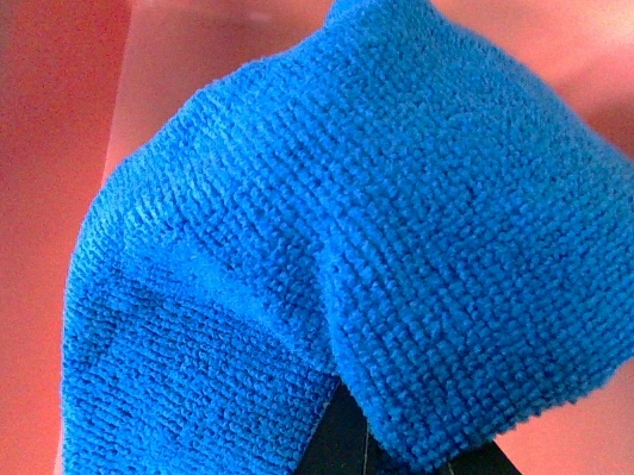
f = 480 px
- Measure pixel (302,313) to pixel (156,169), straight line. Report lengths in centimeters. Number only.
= 3.8
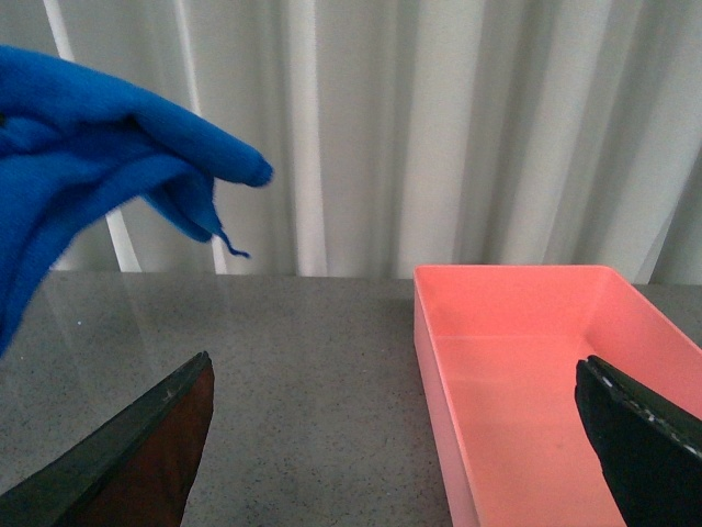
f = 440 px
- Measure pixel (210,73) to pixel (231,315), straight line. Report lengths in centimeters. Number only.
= 32.7
